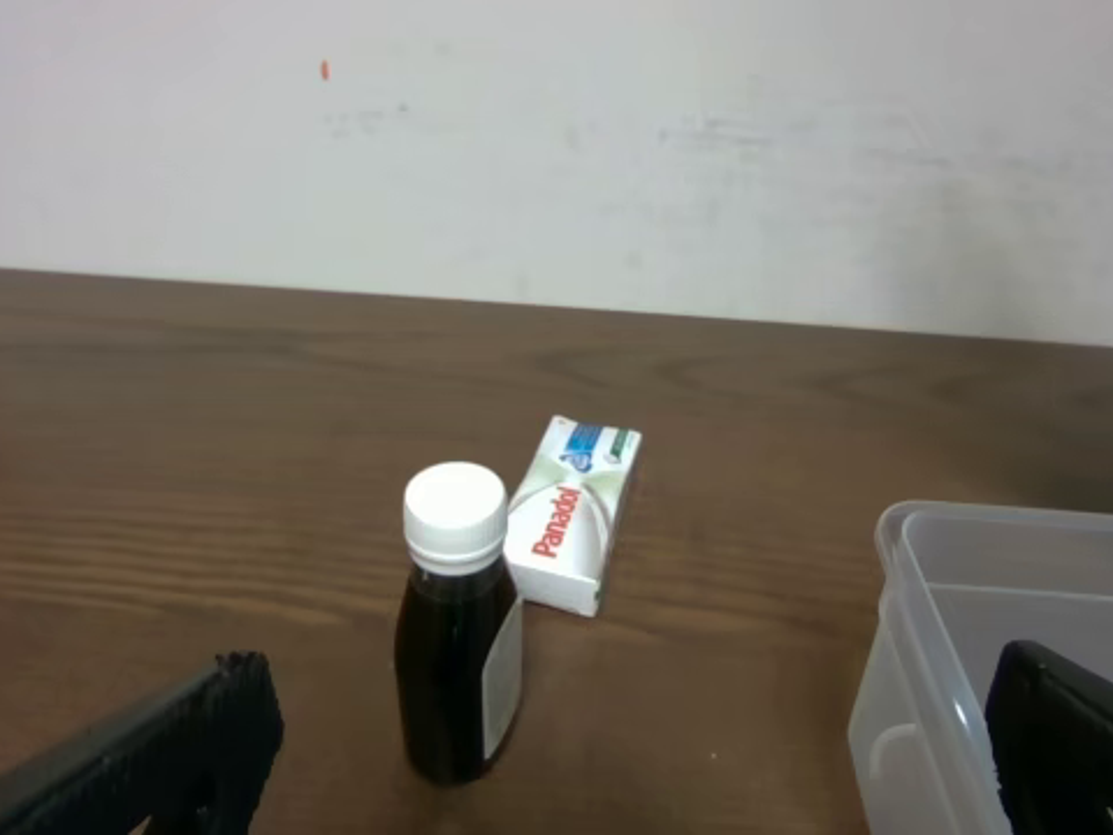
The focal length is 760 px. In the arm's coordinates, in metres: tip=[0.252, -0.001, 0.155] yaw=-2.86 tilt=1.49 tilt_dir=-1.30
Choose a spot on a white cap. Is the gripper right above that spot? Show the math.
White cap: pixel (453, 495)
Spot straight below the gripper: below the picture
Offset right in the picture ≈ -0.041 m
Offset up in the picture ≈ 0.112 m
Picture right, in the arm's axes = (cos(yaw), sin(yaw)) = (cos(-2.86), sin(-2.86)) = (-0.961, -0.278)
Picture up, in the arm's axes = (-sin(yaw), cos(yaw)) = (0.278, -0.961)
Move = offset right × picture right + offset up × picture up = -0.041 × (-0.961, -0.278) + 0.112 × (0.278, -0.961) = (0.071, -0.096) m
Target = tip + move = (0.252, -0.001) + (0.071, -0.096) = (0.323, -0.097) m
Length of the move = √(0.071² + (-0.096)²) = 0.119 m
Lined up (within 0.02 m)? 0.119 ≥ 0.02, so no
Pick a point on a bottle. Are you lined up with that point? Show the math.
Bottle: pixel (457, 639)
Spot straight below the gripper: below the picture
Offset right in the picture ≈ -0.037 m
Offset up in the picture ≈ 0.095 m
Picture right, in the arm's axes = (cos(yaw), sin(yaw)) = (cos(-2.86), sin(-2.86)) = (-0.961, -0.278)
Picture up, in the arm's axes = (-sin(yaw), cos(yaw)) = (0.278, -0.961)
Move = offset right × picture right + offset up × picture up = -0.037 × (-0.961, -0.278) + 0.095 × (0.278, -0.961) = (0.062, -0.081) m
Target = tip + move = (0.252, -0.001) + (0.062, -0.081) = (0.314, -0.082) m
Length of the move = √(0.062² + (-0.081)²) = 0.102 m
Lined up (within 0.02 m)? 0.102 ≥ 0.02, so no
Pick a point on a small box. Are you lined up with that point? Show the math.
Small box: pixel (571, 495)
Spot straight below the gripper: below the picture
Offset right in the picture ≈ -0.007 m
Offset up in the picture ≈ 0.224 m
Picture right, in the arm's axes = (cos(yaw), sin(yaw)) = (cos(-2.86), sin(-2.86)) = (-0.961, -0.278)
Picture up, in the arm's axes = (-sin(yaw), cos(yaw)) = (0.278, -0.961)
Move = offset right × picture right + offset up × picture up = -0.007 × (-0.961, -0.278) + 0.224 × (0.278, -0.961) = (0.069, -0.213) m
Target = tip + move = (0.252, -0.001) + (0.069, -0.213) = (0.321, -0.214) m
Length of the move = √(0.069² + (-0.213)²) = 0.224 m
Lined up (within 0.02 m)? 0.224 ≥ 0.02, so no
